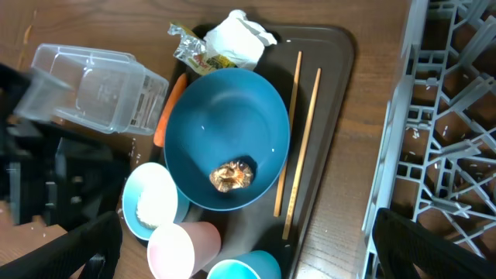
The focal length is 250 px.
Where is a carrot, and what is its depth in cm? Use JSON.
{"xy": [157, 142], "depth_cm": 43.8}
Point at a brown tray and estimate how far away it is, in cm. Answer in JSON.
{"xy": [249, 225], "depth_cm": 36.7}
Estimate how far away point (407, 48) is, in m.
0.227
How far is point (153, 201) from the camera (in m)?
0.430
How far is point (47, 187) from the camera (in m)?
0.217
